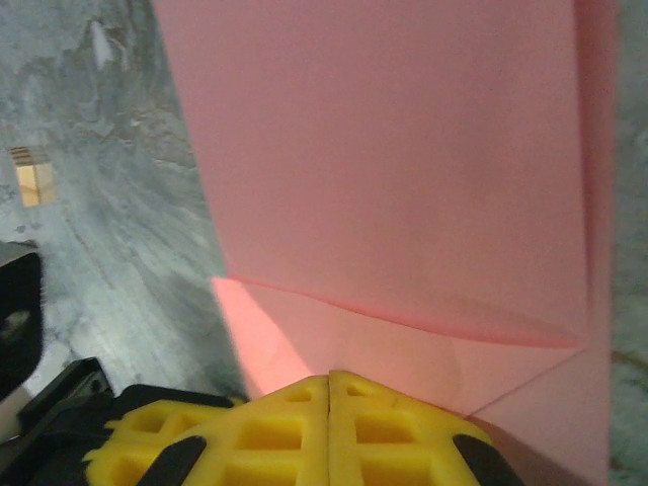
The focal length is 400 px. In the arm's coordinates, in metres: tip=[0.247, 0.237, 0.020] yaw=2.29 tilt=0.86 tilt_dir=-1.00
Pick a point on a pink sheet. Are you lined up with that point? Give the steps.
Pink sheet: pixel (406, 156)
Going straight down, the gripper lands at: (348, 381)
Error right in the image ~ 0.015 m
Error up in the image ~ 0.056 m
Image right, in the arm's axes = (cos(yaw), sin(yaw)) = (cos(2.29), sin(2.29)) = (-0.659, 0.752)
Image up, in the arm's axes = (-sin(yaw), cos(yaw)) = (-0.752, -0.659)
Move = error right * image right + error up * image up = 0.015 * (-0.659, 0.752) + 0.056 * (-0.752, -0.659) = (-0.052, -0.026) m
Goal = tip + move = (0.247, 0.237) + (-0.052, -0.026) = (0.195, 0.211) m
Length of the move = sqrt((-0.052)**2 + (-0.026)**2) = 0.058 m
Lined up (within 0.02 m)? 0.058 >= 0.02, so no
